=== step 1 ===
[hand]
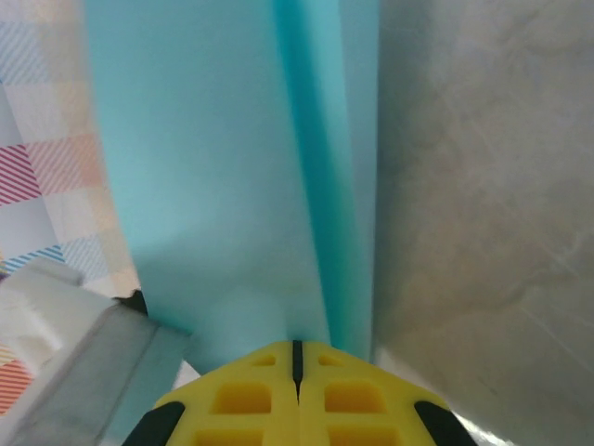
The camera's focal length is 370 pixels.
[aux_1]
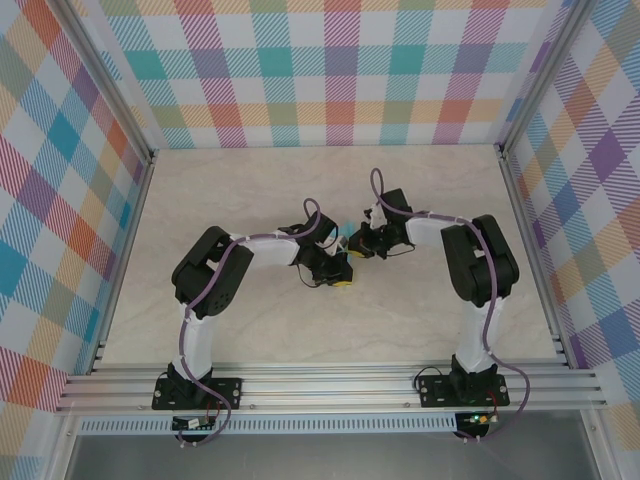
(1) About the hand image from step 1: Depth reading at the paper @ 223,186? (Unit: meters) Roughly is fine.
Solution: 0.08
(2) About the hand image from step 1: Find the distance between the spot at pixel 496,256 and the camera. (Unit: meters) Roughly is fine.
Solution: 0.07
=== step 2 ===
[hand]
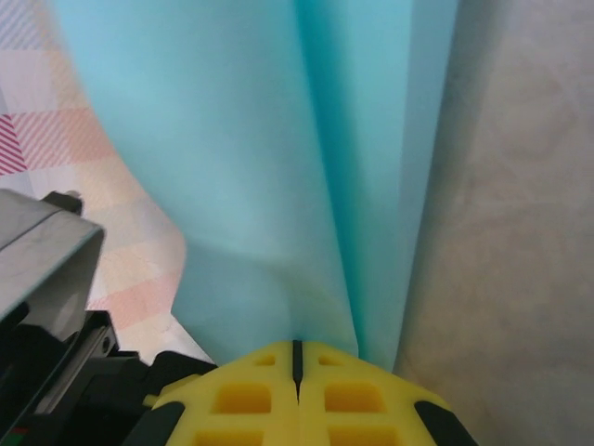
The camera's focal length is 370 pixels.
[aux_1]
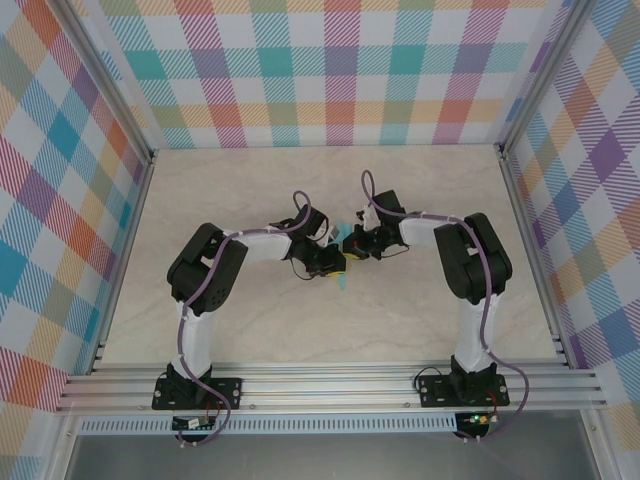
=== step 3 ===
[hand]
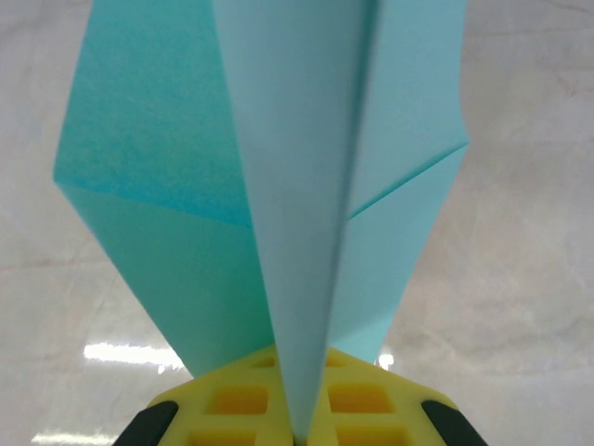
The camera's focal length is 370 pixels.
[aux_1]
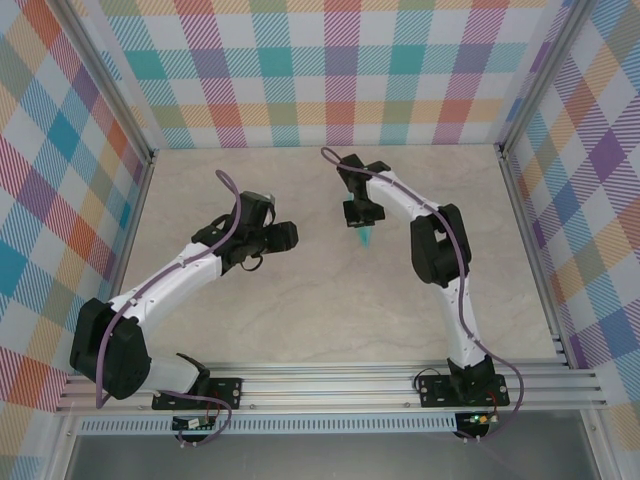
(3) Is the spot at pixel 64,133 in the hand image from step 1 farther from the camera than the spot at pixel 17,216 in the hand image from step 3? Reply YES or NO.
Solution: YES
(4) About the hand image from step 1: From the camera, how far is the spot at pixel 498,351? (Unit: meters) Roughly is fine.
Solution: 0.07
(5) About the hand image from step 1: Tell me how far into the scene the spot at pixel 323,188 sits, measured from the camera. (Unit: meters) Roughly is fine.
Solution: 0.08
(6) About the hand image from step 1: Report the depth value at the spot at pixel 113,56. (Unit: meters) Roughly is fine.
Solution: 0.08
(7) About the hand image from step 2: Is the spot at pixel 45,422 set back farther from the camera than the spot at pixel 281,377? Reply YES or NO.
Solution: YES
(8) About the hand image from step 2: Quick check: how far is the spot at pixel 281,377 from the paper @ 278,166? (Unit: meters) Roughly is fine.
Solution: 0.05
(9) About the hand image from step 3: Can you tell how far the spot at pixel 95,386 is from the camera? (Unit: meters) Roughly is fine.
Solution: 0.12
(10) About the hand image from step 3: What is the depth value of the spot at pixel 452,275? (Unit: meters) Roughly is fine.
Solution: 0.11
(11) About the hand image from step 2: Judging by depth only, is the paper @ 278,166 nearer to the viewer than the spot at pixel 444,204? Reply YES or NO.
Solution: NO
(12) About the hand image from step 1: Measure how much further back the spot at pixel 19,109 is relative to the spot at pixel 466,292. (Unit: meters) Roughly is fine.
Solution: 0.38
